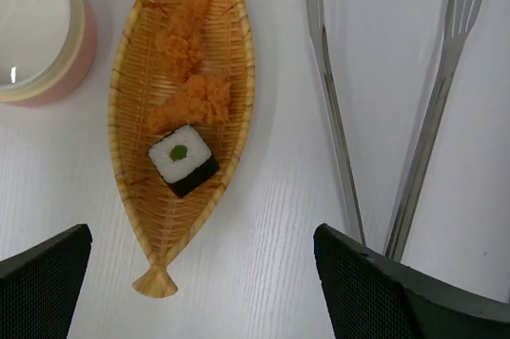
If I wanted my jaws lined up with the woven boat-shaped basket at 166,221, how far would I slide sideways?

left: 0.029 m

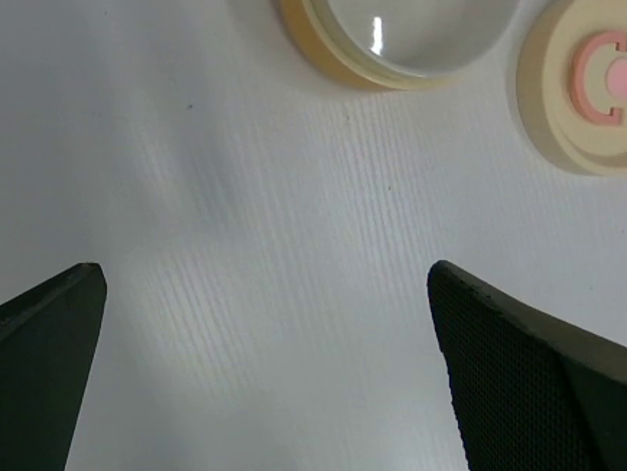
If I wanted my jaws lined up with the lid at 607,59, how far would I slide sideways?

right: 0.202 m

